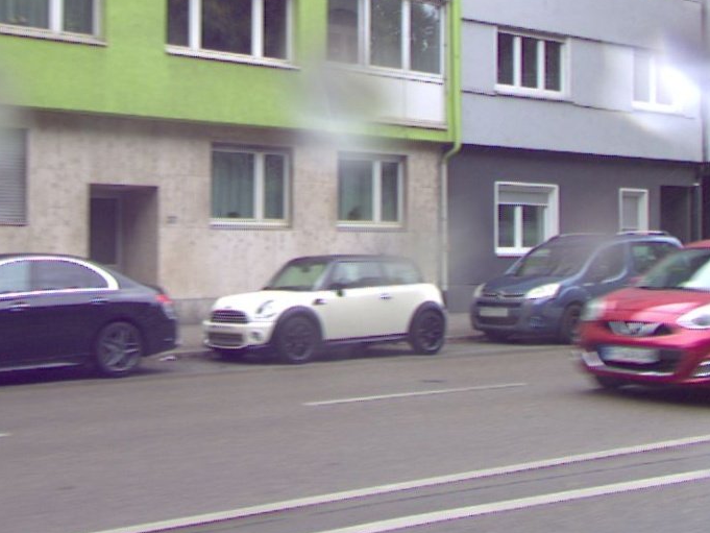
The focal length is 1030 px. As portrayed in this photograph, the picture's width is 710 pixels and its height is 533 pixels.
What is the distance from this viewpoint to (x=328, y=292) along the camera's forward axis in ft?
46.6

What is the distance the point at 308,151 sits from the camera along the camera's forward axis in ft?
65.1

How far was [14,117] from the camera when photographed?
15.7 meters

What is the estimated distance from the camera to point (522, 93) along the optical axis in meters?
23.5

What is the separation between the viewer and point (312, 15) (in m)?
19.3

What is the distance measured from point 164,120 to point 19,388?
764 centimetres

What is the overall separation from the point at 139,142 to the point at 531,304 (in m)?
6.90

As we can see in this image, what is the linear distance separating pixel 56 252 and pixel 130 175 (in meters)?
1.89

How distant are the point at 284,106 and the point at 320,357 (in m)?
5.88

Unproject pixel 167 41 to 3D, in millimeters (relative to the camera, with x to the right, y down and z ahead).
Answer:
(-3314, -3825, 17707)

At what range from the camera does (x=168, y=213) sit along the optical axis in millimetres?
17676

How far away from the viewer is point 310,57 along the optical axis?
1930cm

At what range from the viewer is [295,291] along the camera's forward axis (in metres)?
14.1

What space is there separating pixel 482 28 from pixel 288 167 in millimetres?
6042

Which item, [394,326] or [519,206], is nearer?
[394,326]

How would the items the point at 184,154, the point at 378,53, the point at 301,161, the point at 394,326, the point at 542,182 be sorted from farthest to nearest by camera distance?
the point at 542,182
the point at 378,53
the point at 301,161
the point at 184,154
the point at 394,326

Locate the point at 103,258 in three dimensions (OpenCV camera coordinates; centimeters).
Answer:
(-451, -13, 1798)

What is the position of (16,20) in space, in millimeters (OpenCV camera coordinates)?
(-5388, -3778, 15601)

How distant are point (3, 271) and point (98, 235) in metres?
2.76

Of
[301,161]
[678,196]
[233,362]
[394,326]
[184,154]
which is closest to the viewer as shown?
[233,362]

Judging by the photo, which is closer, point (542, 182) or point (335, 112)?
point (335, 112)

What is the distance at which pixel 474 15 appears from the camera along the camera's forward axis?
22.5 metres

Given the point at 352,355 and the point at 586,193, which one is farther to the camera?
the point at 586,193
